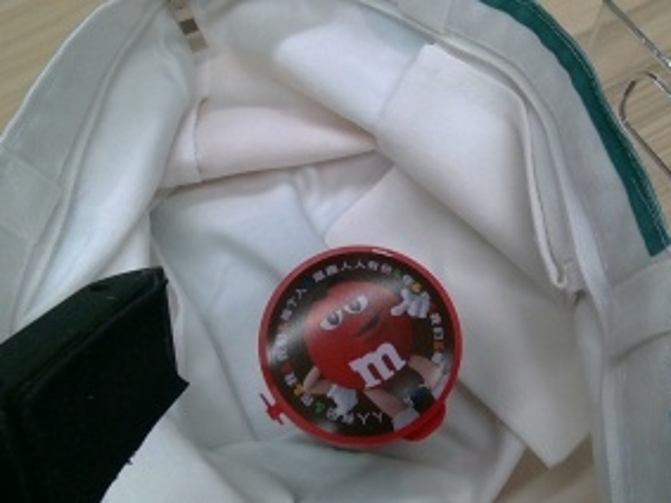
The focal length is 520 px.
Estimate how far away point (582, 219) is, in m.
0.183
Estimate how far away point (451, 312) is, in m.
0.168
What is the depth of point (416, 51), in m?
0.235
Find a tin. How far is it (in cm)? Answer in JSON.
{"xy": [361, 345], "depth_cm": 15.9}
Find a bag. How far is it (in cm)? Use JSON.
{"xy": [65, 214], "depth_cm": 20.3}
